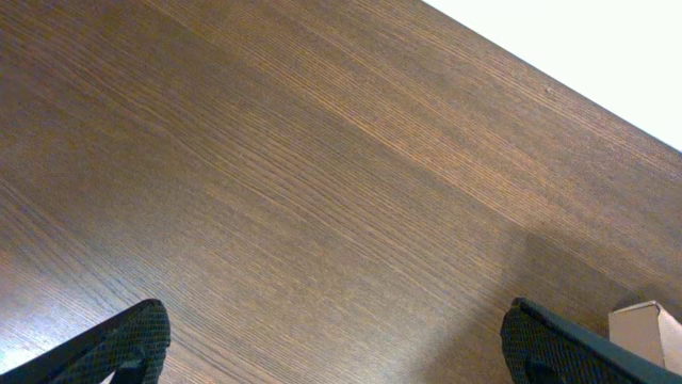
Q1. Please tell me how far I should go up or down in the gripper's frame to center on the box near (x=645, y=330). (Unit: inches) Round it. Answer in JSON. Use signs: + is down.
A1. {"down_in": 7}

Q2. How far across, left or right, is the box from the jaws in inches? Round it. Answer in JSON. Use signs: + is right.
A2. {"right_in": 11}

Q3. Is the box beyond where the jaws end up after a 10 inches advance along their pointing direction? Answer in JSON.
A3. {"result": false}

